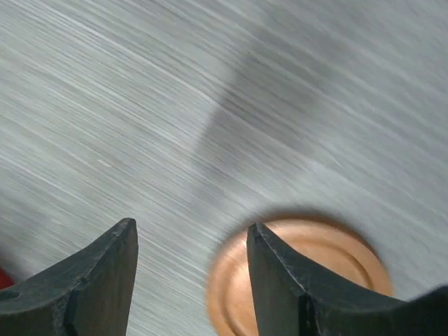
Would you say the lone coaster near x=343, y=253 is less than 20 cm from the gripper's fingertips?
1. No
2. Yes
2.
